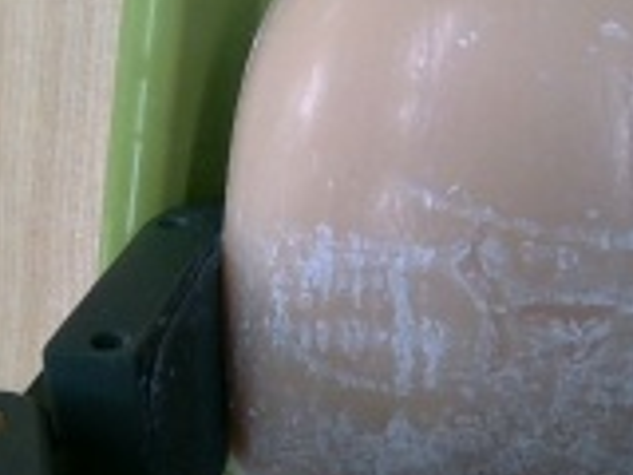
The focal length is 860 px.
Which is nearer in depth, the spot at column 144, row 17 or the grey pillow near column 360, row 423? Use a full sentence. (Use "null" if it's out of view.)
null

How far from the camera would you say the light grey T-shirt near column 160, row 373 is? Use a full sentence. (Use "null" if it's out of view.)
null

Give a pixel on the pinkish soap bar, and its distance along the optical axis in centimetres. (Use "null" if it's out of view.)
column 500, row 290, 6.5 centimeters

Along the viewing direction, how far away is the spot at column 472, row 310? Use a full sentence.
The depth of the spot at column 472, row 310 is 6.6 centimeters.

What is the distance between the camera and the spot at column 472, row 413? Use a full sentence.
The range from the camera to the spot at column 472, row 413 is 6.7 centimeters.

